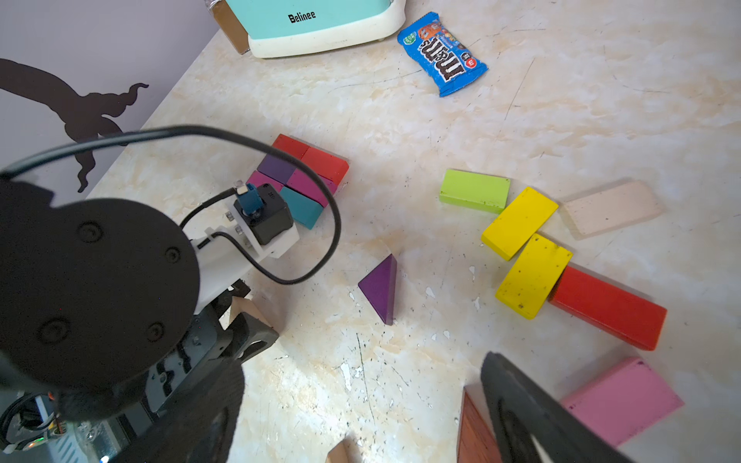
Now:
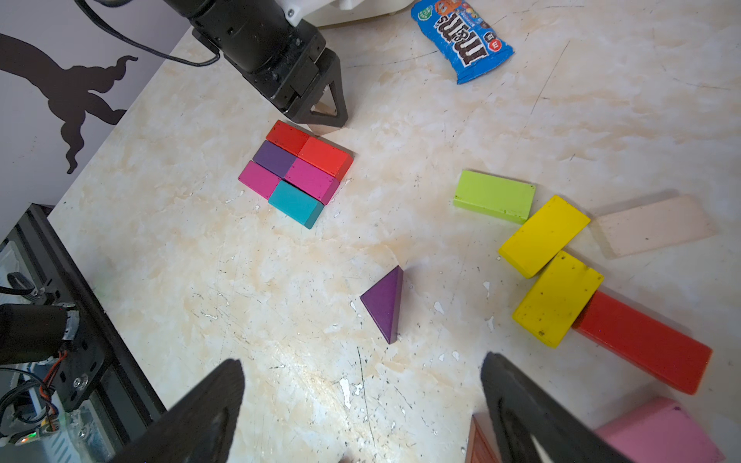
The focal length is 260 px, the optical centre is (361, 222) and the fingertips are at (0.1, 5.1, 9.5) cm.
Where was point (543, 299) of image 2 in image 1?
[521, 276]
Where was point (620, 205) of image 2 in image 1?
[584, 192]
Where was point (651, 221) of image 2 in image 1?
[610, 203]
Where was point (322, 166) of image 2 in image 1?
[321, 172]
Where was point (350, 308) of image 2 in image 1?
[349, 298]
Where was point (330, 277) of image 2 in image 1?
[330, 271]
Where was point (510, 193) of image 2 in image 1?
[488, 186]
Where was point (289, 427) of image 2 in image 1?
[293, 413]
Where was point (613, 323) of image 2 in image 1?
[584, 295]
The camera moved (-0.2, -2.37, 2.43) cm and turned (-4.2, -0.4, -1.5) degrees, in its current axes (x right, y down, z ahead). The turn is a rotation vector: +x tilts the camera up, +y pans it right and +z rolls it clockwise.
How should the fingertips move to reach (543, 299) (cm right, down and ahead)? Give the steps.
In image 1: (521, 276)
Lens distortion: small
Corrected for the turn = (521, 276) rotated by (4.2, 0.4, 1.5) degrees = (520, 261)
Parallax in y = 261 - 299 = -38 px
Pixels from centre = 261 - 222 = 39 px
Depth = (focal length × move down - pixels from centre × move ahead) / parallax = (260 × (-2.37) - 39 × 2.43) / (-38) = (-616.2 - 94.77) / (-38) = -710.97 / (-38) = 18.7 cm
Right of the camera ≈ 13.1 cm
Down from the camera ≈ 5.2 cm
From the fingertips = (right, down, depth) - fingertips = (13.1, 5.2, 18.7) - (0.1, 5.1, 9.5) = (13.0, 0.1, 9.2) cm
Between the fingers? no
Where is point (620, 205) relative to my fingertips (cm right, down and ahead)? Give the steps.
In image 1: (584, 192)
Lens distortion: small
Corrected for the turn = (584, 192) rotated by (4.2, 0.4, 1.5) degrees = (591, 178)
Parallax in x = 591 - 620 = -29 px
Pixels from centre = 591 - 361 = 230 px
Depth = (focal length × move right - pixels from centre × move ahead) / parallax = (260 × (-0.2) - 230 × 2.43) / (-29) = (-52 - 558.9) / (-29) = -610.9 / (-29) = 21.1 cm
Right of the camera = (x - centre x) × depth / focal length = (620 - 361) × 21.1 / 260 = 21.0 cm
Down from the camera = (y - centre y) × depth / focal length = (205 - 222) × 21.1 / 260 = -1.4 cm
From the fingertips = (right, down, depth) - fingertips = (21.0, -1.4, 21.1) - (0.1, 5.1, 9.5) = (20.9, -6.5, 11.6) cm
Between the fingers? no
